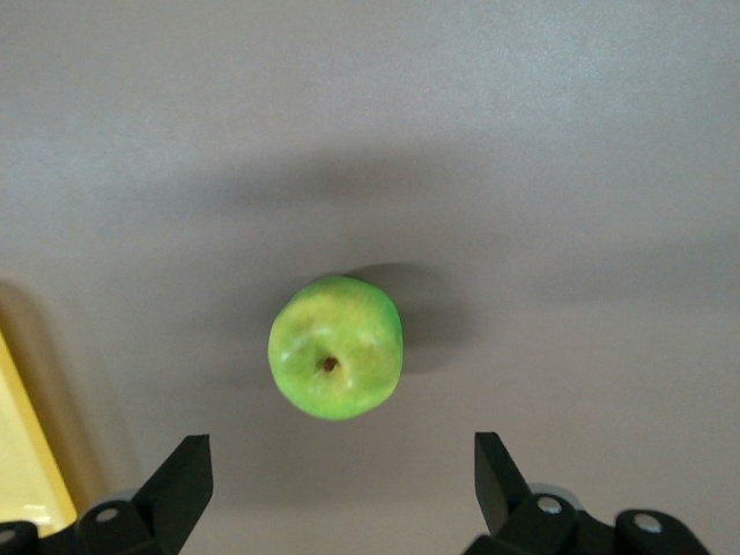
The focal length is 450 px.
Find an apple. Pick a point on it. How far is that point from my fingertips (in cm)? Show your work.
Where the fingertips would meet: pixel (343, 442), depth ≈ 16.4 cm
Apple: pixel (335, 347), depth ≈ 23.9 cm
Forward = object depth - fingertip depth = 23.9 - 16.4 = 7.5 cm
Right of the fingertips ≈ -0.9 cm
Down from the fingertips ≈ -2.3 cm
Total distance = √(forward² + right² + down²) = √(7.5² + (-0.9)² + (-2.3)²) = 7.9 cm
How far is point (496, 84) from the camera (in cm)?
24.6
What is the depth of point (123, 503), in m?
0.11
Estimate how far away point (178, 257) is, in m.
0.31
